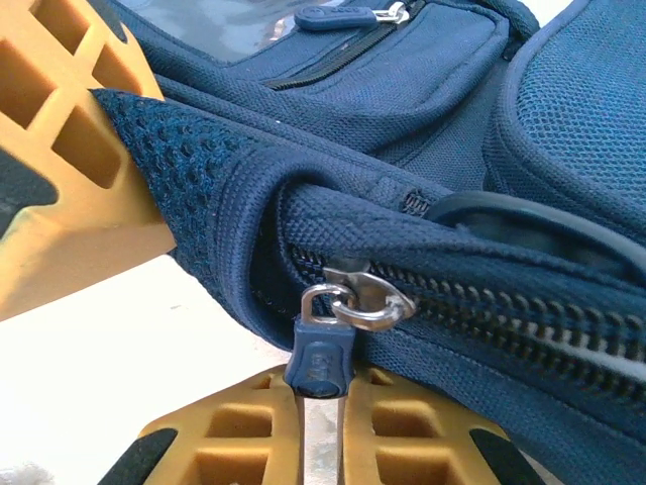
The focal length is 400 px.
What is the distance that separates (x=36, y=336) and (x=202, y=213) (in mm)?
170

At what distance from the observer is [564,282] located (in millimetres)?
49

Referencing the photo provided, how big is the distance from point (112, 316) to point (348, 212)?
0.168 m

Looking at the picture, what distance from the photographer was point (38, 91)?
0.184 feet

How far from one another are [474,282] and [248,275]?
0.111ft

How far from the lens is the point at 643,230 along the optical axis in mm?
72

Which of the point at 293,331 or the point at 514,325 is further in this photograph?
the point at 293,331

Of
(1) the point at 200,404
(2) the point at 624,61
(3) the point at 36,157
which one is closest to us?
(3) the point at 36,157

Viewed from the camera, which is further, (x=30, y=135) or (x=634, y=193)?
(x=634, y=193)

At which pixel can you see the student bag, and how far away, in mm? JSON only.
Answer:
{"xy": [485, 243], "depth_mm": 51}

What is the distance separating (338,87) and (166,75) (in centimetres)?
4.8

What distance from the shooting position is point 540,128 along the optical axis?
90mm

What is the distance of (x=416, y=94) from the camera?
11.3cm

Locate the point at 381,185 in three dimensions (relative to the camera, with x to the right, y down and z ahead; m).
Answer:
(0.012, -0.011, 0.077)

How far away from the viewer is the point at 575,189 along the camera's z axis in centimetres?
8.0

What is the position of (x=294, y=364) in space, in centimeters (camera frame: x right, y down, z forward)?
(-0.5, 2.4, 7.6)

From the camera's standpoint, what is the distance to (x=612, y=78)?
0.108m

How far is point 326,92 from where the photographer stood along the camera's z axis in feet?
0.373
